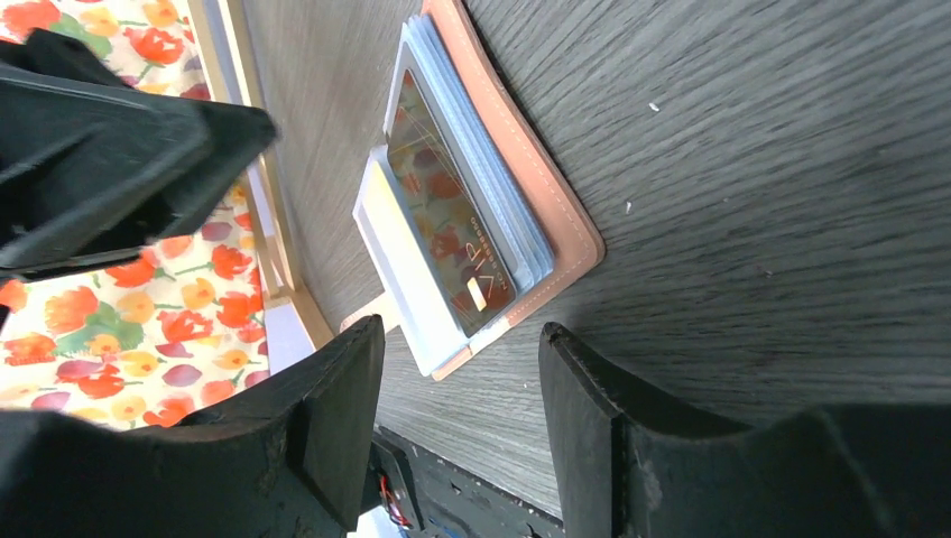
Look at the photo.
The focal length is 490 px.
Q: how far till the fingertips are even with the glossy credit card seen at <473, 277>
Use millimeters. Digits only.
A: 22
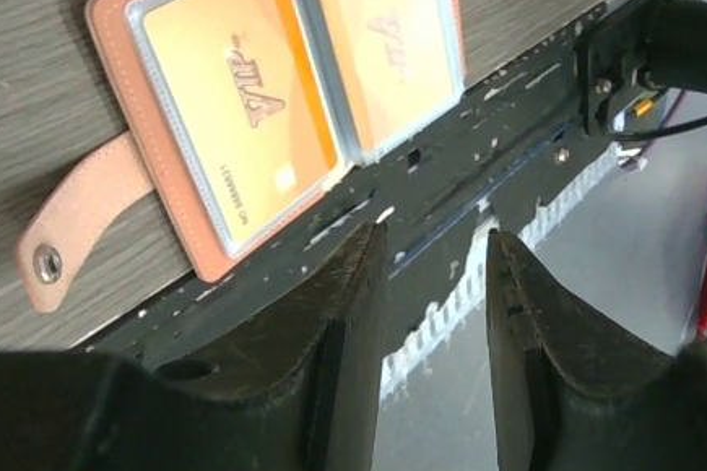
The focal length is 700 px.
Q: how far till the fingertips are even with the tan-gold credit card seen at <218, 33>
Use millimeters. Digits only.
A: 86
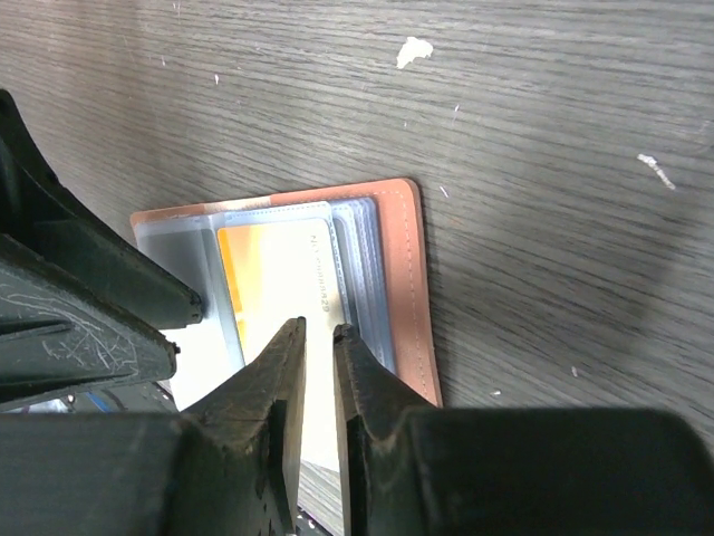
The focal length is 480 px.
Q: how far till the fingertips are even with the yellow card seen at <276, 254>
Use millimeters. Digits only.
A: 29
